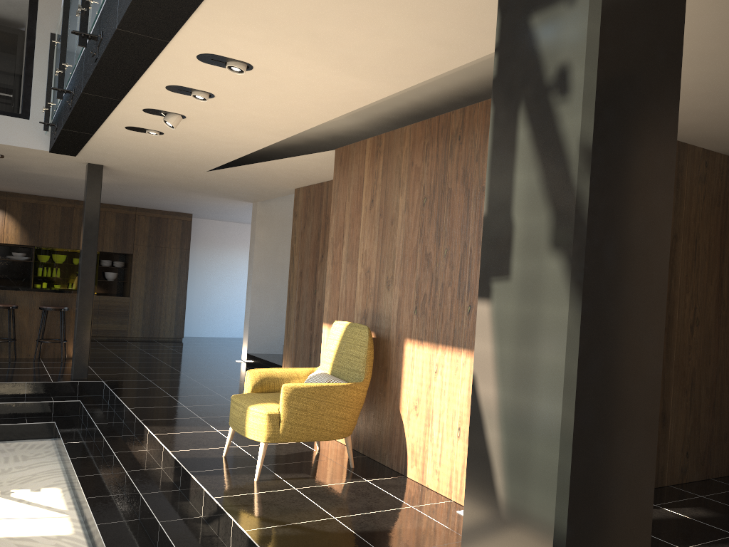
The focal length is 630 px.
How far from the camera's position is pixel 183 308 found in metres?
13.3

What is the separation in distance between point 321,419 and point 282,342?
6342 millimetres

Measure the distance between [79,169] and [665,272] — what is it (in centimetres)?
884

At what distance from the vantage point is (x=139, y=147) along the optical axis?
662 cm

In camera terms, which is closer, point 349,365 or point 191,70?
point 191,70

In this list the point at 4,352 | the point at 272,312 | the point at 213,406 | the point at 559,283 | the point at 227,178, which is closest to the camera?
the point at 559,283

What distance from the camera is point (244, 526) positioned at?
140 inches

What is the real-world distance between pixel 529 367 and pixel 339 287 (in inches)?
198

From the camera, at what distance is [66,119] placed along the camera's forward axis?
558 centimetres

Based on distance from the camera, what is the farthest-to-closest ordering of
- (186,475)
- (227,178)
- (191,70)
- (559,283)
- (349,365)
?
(227,178)
(349,365)
(186,475)
(191,70)
(559,283)

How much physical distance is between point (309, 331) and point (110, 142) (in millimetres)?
3243

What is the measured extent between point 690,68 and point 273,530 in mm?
3411

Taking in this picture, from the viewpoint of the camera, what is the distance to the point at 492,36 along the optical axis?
3.18 metres

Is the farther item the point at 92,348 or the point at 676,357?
the point at 92,348

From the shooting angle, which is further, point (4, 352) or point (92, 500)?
point (4, 352)

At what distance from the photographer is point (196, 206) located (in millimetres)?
11858

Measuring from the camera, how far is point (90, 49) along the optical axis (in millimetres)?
4335

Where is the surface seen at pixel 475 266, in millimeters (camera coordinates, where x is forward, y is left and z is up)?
(4197, -736, 102)

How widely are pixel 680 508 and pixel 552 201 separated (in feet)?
14.7

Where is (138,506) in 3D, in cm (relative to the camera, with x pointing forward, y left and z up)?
(452, 162, -160)

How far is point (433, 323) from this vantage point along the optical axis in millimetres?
4550

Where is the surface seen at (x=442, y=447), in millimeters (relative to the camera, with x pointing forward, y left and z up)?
(4367, -539, -1144)

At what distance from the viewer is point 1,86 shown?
26.3 m
